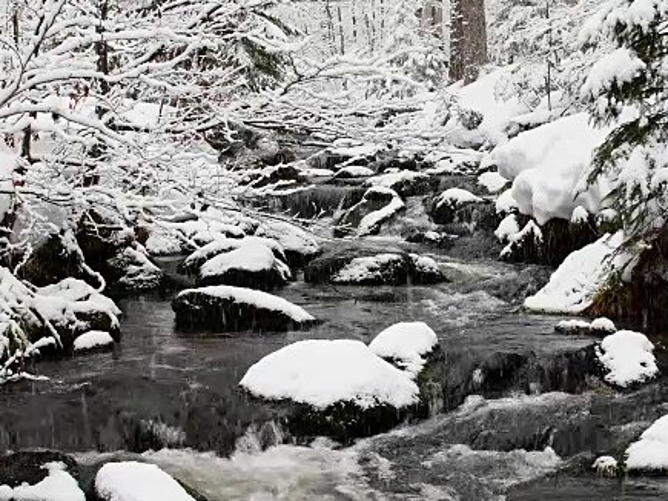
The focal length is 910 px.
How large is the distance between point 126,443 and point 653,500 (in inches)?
153

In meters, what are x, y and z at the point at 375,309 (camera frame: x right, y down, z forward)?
(0.50, 0.71, 10.93)

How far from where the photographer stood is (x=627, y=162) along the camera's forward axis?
9.07 m

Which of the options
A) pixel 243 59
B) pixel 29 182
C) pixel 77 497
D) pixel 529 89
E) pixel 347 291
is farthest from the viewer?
pixel 529 89

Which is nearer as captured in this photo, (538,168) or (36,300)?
(36,300)

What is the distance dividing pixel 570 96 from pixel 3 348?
1338 cm

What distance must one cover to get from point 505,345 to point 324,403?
2.36 metres

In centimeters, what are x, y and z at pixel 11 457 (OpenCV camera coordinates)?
(-213, 136, 611)

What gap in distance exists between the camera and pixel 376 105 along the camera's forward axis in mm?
6198

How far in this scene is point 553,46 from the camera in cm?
2091

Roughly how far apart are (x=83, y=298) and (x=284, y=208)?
815 cm

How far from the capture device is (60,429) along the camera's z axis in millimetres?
7167

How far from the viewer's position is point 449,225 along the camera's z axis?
15.6 meters

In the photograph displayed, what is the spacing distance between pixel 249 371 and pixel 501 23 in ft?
92.9

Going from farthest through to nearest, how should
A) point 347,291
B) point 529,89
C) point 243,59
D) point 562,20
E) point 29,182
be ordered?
point 529,89
point 562,20
point 243,59
point 347,291
point 29,182

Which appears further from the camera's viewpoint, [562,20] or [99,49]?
[562,20]

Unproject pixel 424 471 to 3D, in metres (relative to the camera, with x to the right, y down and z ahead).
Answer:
(0.66, 1.60, 6.59)

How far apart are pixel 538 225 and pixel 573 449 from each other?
6.67 m

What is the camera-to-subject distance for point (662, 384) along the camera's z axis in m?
7.53

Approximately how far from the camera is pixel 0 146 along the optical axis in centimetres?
919

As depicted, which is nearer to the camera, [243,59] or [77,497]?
[77,497]

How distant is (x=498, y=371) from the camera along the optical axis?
8.17m

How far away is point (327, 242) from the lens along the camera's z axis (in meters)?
14.7
